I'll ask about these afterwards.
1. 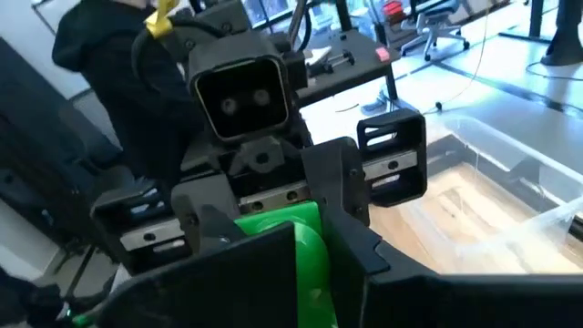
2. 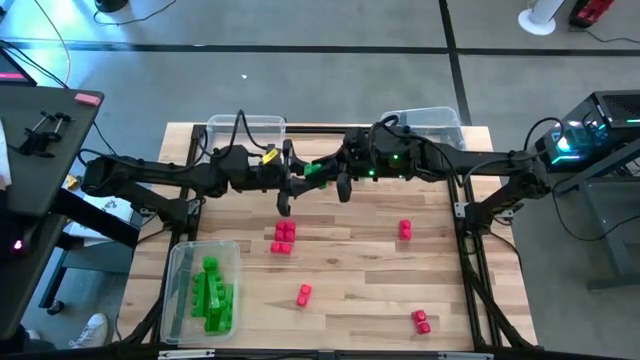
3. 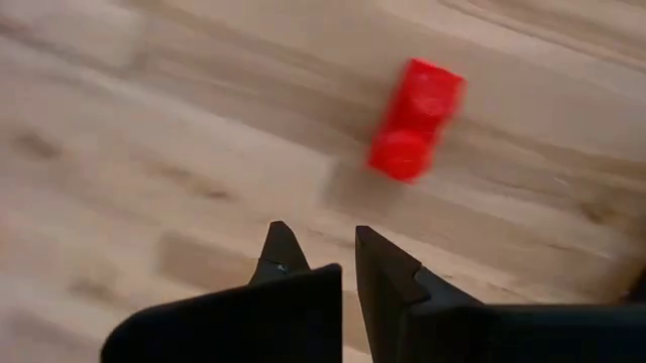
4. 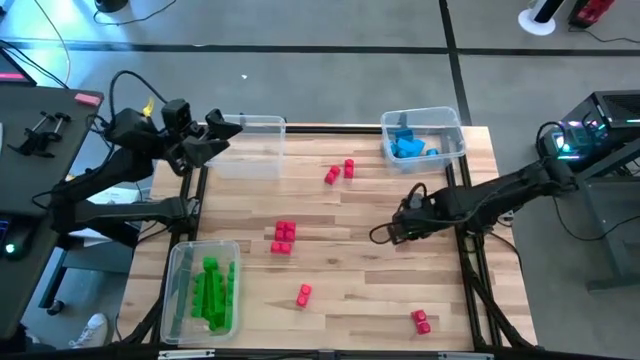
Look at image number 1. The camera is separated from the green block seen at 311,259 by 9 cm.
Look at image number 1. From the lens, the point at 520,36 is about 282 cm away.
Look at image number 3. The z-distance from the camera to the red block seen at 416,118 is 17 cm.
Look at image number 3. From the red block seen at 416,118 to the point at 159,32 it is 16 cm.
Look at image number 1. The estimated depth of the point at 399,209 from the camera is 59 cm.
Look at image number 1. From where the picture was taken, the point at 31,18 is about 245 cm away.
